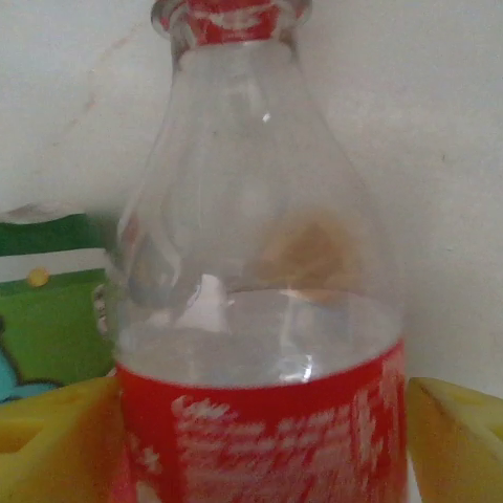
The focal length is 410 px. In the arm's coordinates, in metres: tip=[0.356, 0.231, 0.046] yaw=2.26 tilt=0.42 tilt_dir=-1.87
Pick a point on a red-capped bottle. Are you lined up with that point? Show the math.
Red-capped bottle: pixel (218, 308)
Going straight down, the gripper lands at: (265, 398)
Gap right in the picture ≈ -0.006 m
Gap up in the picture ≈ 0.024 m
Picture right, in the arm's axes = (cos(yaw), sin(yaw)) = (cos(2.26), sin(2.26)) = (-0.636, 0.772)
Picture up, in the arm's axes = (-sin(yaw), cos(yaw)) = (-0.772, -0.636)
Move = gap right × picture right + gap up × picture up = -0.006 × (-0.636, 0.772) + 0.024 × (-0.772, -0.636) = (-0.015, -0.020) m
Target = tip + move = (0.356, 0.231) + (-0.015, -0.020) = (0.341, 0.211) m
Distance to move = √((-0.015)² + (-0.020)²) = 0.025 m
Lined up (within 0.02 m)? 0.025 ≥ 0.02, so no
